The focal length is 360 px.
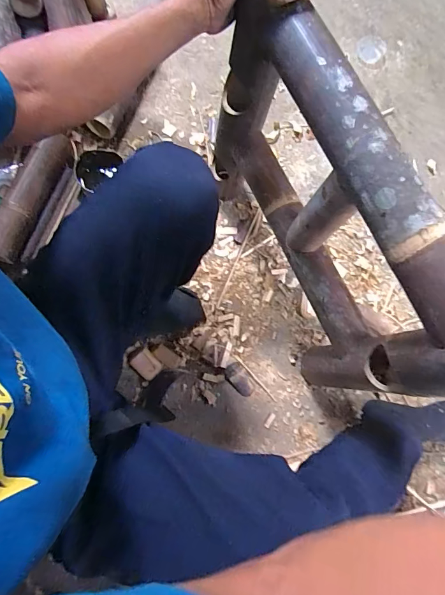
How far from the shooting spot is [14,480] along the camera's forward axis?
0.806 ft

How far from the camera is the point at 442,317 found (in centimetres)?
35.1

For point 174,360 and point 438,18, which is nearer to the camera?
point 174,360

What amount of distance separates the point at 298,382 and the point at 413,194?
1.681 feet

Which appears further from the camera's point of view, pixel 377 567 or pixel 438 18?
pixel 438 18

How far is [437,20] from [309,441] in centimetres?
119.5

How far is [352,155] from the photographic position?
0.373 meters

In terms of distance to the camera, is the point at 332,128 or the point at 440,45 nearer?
the point at 332,128

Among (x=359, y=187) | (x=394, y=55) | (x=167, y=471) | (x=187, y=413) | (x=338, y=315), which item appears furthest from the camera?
(x=394, y=55)

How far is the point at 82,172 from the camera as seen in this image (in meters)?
0.740

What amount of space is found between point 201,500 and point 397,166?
41.9cm

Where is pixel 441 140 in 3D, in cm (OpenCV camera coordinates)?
(56.7, -40.8, 94.5)

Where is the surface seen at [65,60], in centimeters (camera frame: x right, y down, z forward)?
(-16.4, -24.7, 36.7)

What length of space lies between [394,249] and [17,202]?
0.700 m

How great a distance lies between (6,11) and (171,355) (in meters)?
0.743

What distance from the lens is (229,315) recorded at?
794 millimetres

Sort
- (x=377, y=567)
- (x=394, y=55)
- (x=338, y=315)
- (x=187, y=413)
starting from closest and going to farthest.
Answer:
(x=377, y=567), (x=338, y=315), (x=187, y=413), (x=394, y=55)

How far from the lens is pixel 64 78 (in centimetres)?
37.3

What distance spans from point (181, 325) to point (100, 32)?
0.529 m

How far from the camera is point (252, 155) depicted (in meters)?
0.617

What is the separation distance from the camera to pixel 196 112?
35.00 inches

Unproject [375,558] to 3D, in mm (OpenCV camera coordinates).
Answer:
(89, 151, 219)

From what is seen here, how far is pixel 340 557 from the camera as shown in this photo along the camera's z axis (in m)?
0.230
